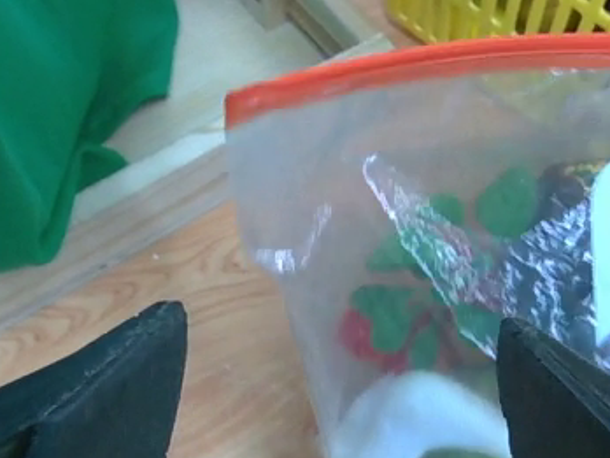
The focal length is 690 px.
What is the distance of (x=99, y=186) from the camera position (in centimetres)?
35.2

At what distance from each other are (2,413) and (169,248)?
30.7 cm

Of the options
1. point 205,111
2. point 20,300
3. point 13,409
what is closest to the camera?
point 13,409

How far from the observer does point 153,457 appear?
13.5cm

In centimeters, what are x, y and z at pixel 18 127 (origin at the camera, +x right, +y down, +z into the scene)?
(-11.4, -4.0, 27.8)

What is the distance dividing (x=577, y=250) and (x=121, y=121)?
0.305m

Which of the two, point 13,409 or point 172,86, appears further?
point 172,86

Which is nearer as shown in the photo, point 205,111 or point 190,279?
point 190,279

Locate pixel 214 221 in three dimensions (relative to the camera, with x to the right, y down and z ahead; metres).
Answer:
(-0.052, -0.004, 0.401)

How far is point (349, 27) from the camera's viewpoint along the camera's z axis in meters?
0.404

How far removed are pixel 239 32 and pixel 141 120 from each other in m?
0.094

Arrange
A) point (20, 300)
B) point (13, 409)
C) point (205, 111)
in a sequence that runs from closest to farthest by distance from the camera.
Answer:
point (13, 409), point (20, 300), point (205, 111)

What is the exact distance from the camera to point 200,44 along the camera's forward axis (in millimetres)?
462

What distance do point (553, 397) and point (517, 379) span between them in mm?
21

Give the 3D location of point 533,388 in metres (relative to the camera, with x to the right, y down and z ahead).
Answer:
(0.041, 0.028, 0.119)

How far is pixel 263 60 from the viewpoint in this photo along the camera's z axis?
0.454 metres

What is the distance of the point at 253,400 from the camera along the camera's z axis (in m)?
0.349

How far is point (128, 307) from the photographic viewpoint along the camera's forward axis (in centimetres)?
37.6

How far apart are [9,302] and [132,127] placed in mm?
131

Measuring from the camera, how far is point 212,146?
0.363 meters

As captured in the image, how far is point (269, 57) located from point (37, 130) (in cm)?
19.4

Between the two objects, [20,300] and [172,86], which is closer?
[20,300]

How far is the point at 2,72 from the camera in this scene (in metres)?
0.264
